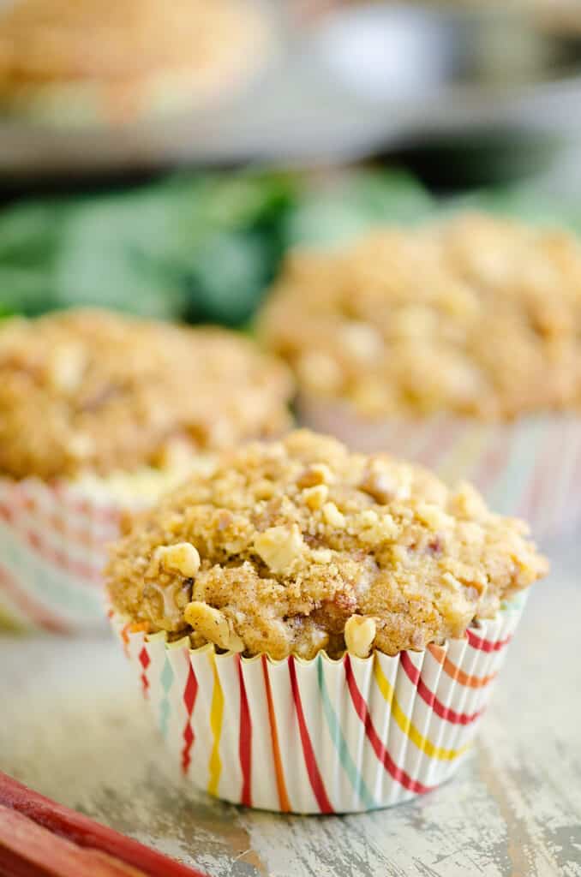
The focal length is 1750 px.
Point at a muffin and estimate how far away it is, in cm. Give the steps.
Position in the image: (317, 623)
Endpoints: (116, 627), (517, 617)
Size in pixels = sqrt((517 - 116)^2 + (627 - 617)^2) = 401 px
True size: about 6.9 cm
Depth = focal length * true size / size in pixels = 1750 * 6.9 / 401 = 30.1 cm
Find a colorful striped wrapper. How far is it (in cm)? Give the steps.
Position in the image: (318, 716)
Endpoints: (156, 723), (482, 708)
Size in pixels = sqrt((482 - 156)^2 + (723 - 708)^2) = 326 px
True size: about 5.7 cm
Depth = focal length * true size / size in pixels = 1750 * 5.7 / 326 = 30.6 cm
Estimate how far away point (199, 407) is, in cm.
38.4
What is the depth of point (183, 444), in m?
0.38
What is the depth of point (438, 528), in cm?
30.5
